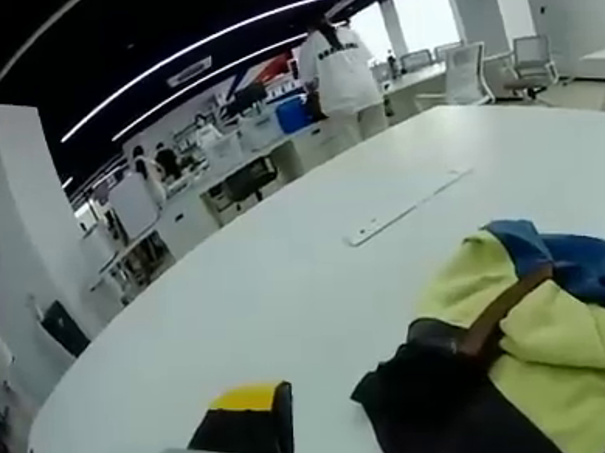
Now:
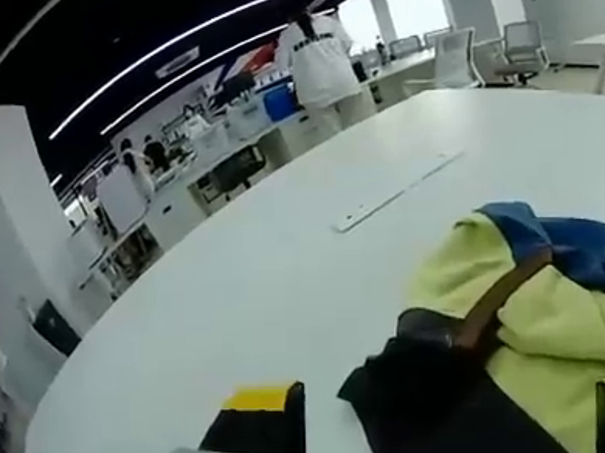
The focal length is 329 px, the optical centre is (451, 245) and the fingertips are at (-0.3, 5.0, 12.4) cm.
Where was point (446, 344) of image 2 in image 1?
[451, 350]
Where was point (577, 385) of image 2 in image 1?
[574, 390]
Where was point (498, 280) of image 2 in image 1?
[501, 293]
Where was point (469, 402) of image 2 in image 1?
[472, 405]
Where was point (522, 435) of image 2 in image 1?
[520, 436]
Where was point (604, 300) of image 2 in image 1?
[599, 312]
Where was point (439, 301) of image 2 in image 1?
[447, 312]
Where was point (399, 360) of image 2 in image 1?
[409, 365]
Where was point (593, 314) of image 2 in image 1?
[588, 325]
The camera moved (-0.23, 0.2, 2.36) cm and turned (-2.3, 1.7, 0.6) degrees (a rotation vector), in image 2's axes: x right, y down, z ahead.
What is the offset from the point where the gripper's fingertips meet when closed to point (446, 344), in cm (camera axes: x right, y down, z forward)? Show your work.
In image 1: (451, 350)
Lens distortion: small
Corrected for the turn = (451, 350) rotated by (2.3, -1.7, -0.6) degrees = (442, 336)
Shift in y = 336 - 344 = -8 px, too small to triangulate
Depth ≈ 23.1 cm
Right of the camera ≈ -0.4 cm
Down from the camera ≈ 7.2 cm
From the fingertips = (right, down, depth) - fingertips = (-0.4, 7.2, 23.1) - (-0.3, 5.0, 12.4) = (-0.1, 2.2, 10.7) cm
Between the fingers? no
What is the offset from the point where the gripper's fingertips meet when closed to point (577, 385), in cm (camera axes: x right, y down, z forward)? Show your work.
In image 1: (574, 390)
Lens distortion: noticeable, but triangulation still works here
Corrected for the turn = (574, 390) rotated by (2.3, -1.7, -0.6) degrees = (562, 372)
Shift in x = 562 - 577 = -15 px
Pixels from centre = 562 - 451 = 111 px
Depth = (focal length × move right - pixels from centre × move ahead) / shift = (329 × (-0.23) - 111 × 2.36) / (-15) = (-75.67 - 261.96) / (-15) = -337.63 / (-15) = 22.5 cm
Right of the camera ≈ 9.8 cm
Down from the camera ≈ 10.9 cm
From the fingertips = (right, down, depth) - fingertips = (9.8, 10.9, 22.5) - (-0.3, 5.0, 12.4) = (10.1, 5.9, 10.1) cm
Between the fingers? no
